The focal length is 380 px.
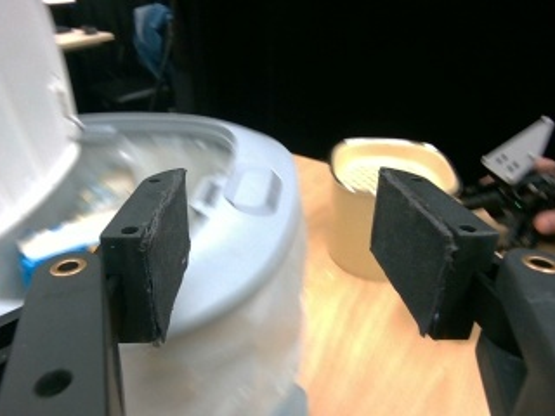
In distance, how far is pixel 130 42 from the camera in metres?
2.133

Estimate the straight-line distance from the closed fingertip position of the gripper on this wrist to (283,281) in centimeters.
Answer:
5.5

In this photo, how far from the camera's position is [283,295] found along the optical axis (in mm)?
163

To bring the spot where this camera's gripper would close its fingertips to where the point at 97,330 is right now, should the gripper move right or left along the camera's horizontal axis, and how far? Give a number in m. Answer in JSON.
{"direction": "left", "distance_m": 0.031}

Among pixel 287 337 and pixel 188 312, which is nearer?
pixel 188 312

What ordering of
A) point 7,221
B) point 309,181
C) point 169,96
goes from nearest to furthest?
point 7,221 → point 309,181 → point 169,96

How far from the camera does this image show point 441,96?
3.290ft

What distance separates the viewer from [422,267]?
88 mm

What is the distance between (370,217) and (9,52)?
0.350 m

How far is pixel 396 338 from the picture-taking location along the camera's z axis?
0.405 metres

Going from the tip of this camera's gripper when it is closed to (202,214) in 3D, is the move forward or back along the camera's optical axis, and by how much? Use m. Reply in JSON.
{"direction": "forward", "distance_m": 0.055}

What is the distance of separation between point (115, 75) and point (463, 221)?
2465 mm

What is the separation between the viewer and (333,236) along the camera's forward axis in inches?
19.13

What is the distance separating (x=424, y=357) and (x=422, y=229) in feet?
1.153

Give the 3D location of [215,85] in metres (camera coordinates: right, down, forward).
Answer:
(-0.272, -0.538, 1.636)

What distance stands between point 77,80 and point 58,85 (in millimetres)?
2196

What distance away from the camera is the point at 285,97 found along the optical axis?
1.466 m

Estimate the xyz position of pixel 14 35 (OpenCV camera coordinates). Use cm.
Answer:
(-15.2, -10.0, 20.6)

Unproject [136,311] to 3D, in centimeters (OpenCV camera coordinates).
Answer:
(-3.0, 2.2, 7.8)

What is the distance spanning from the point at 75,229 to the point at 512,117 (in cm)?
96.3

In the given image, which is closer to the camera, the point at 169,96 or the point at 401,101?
the point at 401,101

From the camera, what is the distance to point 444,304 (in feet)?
0.267

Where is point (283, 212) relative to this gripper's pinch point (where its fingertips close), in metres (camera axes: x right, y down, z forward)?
(-0.001, -0.004, 0.057)

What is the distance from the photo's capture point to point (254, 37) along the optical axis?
1458 mm

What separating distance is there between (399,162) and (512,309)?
461 millimetres

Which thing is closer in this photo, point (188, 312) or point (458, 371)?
point (188, 312)

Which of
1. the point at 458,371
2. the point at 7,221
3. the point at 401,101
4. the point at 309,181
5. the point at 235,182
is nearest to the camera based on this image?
the point at 235,182
